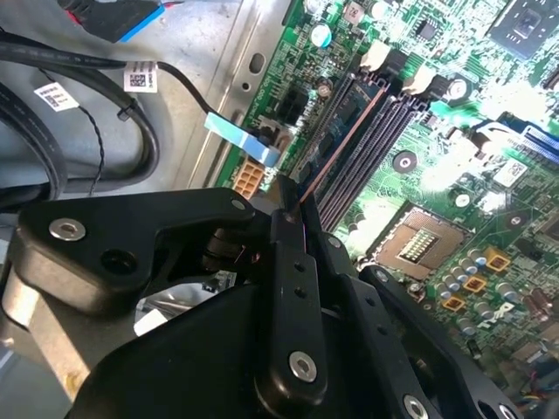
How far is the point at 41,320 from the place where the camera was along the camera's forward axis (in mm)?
65

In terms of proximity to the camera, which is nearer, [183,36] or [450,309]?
[183,36]

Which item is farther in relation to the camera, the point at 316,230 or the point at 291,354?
the point at 316,230

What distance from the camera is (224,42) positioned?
15.9 cm

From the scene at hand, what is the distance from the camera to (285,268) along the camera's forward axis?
0.088m

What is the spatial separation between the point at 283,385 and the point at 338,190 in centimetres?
12.5

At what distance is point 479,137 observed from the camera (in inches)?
6.28

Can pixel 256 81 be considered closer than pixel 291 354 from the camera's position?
No

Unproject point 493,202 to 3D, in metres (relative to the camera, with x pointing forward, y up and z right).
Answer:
(0.182, 0.003, 0.114)

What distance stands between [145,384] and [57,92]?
0.520ft

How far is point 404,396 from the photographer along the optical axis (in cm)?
6.5

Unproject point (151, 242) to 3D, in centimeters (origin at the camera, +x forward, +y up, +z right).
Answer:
(7.7, -0.7, -2.8)

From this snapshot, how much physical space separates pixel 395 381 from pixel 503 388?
0.706 ft

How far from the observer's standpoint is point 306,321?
74 mm

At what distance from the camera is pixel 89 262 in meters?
0.065

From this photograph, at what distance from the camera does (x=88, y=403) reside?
5.0 cm

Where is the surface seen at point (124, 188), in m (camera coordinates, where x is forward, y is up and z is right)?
(0.198, 0.012, -0.089)

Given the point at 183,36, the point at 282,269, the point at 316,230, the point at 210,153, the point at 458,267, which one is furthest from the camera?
the point at 458,267

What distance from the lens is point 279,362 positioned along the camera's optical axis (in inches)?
2.40

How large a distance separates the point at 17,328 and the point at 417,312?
0.333 feet

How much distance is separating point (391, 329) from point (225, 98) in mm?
131

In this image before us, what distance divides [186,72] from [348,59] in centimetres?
7.7

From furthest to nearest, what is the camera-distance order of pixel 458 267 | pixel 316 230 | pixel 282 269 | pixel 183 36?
pixel 458 267 → pixel 183 36 → pixel 316 230 → pixel 282 269
